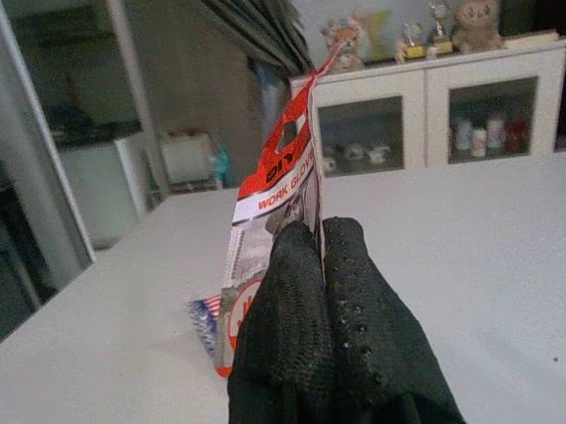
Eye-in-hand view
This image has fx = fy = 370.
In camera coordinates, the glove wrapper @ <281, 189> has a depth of 13.8 centimeters.
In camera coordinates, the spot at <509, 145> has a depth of 106.4 centimeters.
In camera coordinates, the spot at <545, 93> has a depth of 94.8 centimeters.
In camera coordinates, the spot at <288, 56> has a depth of 121.3 centimeters.
